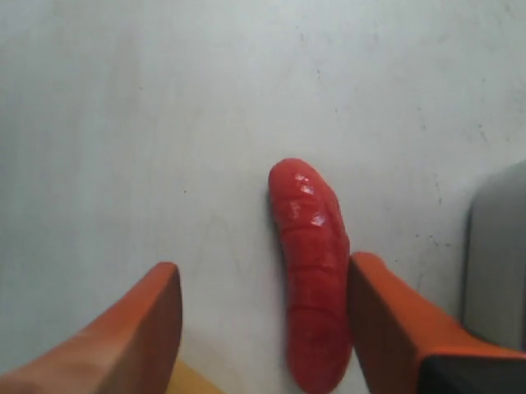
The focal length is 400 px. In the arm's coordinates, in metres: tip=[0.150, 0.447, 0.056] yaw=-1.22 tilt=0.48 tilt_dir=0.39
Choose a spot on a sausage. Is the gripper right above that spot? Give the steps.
Sausage: pixel (312, 271)
Going straight down, the gripper lands at: (264, 269)
Error right in the picture ≈ 0.019 m
Error up in the picture ≈ 0.003 m
Picture right, in the arm's axes = (cos(yaw), sin(yaw)) = (cos(-1.22), sin(-1.22)) = (0.344, -0.939)
Picture up, in the arm's axes = (-sin(yaw), cos(yaw)) = (0.939, 0.344)
Move = error right × picture right + error up × picture up = 0.019 × (0.344, -0.939) + 0.003 × (0.939, 0.344) = (0.009, -0.017) m
Goal = tip + move = (0.150, 0.447) + (0.009, -0.017) = (0.159, 0.430) m
Length of the move = √(0.009² + (-0.017)²) = 0.019 m
Lined up (within 0.02 m)? 0.019 < 0.02, so yes
